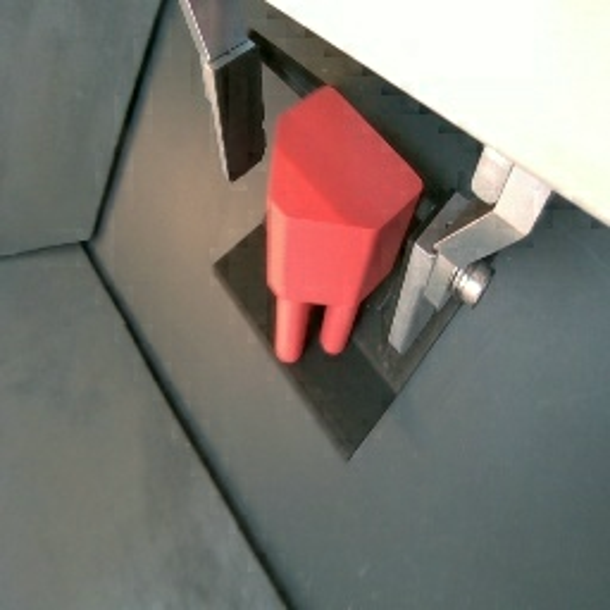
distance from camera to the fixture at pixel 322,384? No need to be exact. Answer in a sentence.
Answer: The range from the camera to the fixture at pixel 322,384 is 21 cm.
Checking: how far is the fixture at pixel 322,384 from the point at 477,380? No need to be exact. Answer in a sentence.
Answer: A string stretched from the fixture at pixel 322,384 to the point at 477,380 would measure 8 cm.
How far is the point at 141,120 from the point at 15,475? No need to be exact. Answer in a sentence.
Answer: The distance of the point at 141,120 from the point at 15,475 is about 24 cm.
